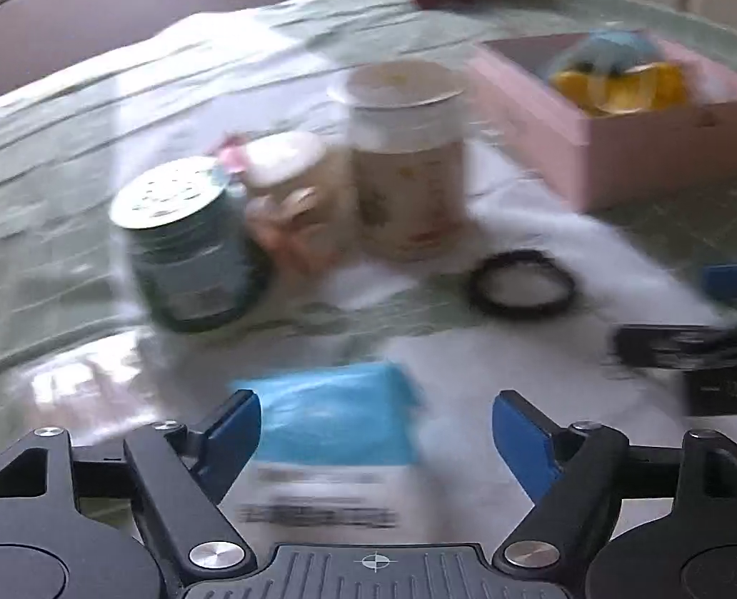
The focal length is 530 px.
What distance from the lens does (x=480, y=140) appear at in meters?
0.422

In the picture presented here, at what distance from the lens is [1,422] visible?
24.5 cm

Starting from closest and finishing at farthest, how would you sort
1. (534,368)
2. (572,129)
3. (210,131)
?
(534,368)
(572,129)
(210,131)

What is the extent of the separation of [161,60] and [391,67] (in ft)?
2.436

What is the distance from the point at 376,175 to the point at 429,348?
10.0 centimetres

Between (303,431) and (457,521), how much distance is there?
6.7 centimetres

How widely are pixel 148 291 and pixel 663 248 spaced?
297 millimetres

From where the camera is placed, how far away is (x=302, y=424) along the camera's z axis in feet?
0.601

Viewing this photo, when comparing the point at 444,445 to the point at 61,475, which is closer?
the point at 61,475

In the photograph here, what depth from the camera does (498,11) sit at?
2.625ft

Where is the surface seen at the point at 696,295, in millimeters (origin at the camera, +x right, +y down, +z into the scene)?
(179, 0, 253)

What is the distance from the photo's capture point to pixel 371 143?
0.276 metres

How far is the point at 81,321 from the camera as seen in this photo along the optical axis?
30.8 centimetres

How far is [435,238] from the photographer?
0.314 meters

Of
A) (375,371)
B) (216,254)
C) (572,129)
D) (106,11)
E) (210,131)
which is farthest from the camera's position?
(106,11)

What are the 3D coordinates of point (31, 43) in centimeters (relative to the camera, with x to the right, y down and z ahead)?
(-135.3, -99.8, 163.0)

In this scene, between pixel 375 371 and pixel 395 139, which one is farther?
pixel 395 139

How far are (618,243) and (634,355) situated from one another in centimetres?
11.4

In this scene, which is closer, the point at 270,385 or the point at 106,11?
the point at 270,385

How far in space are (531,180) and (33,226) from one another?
0.434m

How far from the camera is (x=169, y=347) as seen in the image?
282 millimetres

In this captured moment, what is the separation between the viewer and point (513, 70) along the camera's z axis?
14.50 inches

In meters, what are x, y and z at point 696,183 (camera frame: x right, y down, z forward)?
(0.240, -0.082, 0.330)
